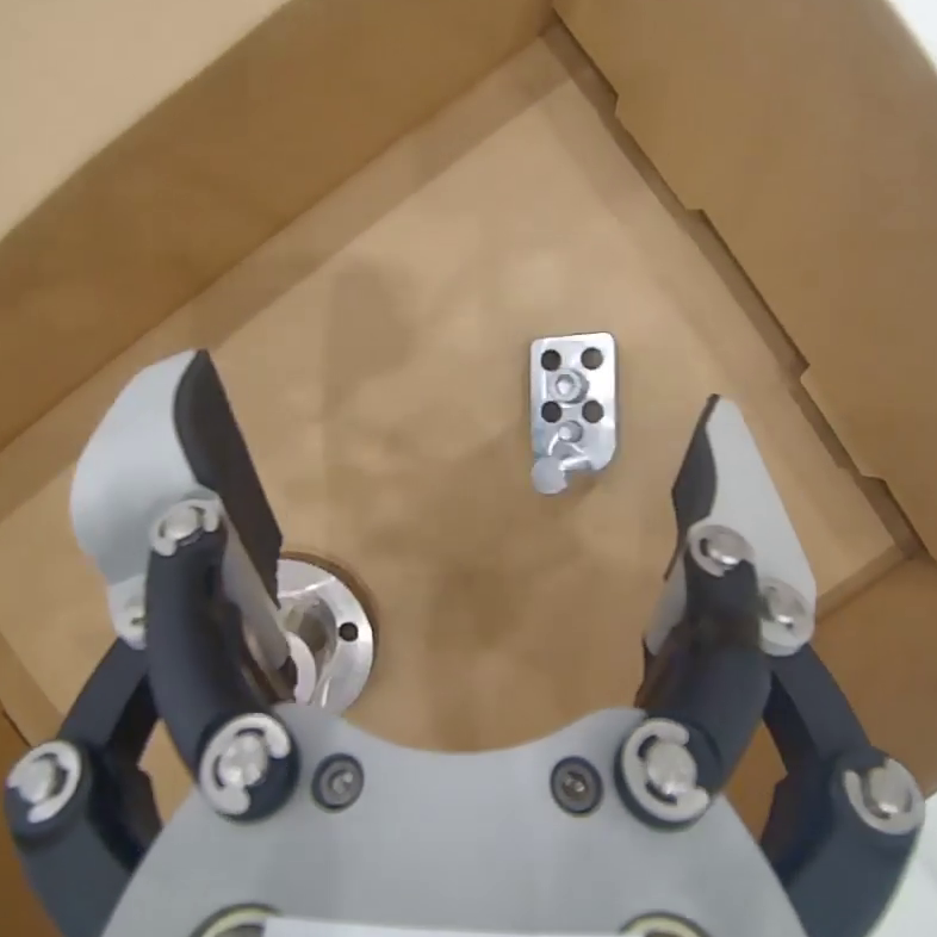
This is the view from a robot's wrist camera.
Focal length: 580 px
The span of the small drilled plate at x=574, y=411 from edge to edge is 29 mm.
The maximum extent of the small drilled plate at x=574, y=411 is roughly 47 mm.
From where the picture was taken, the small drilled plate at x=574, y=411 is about 187 mm away.
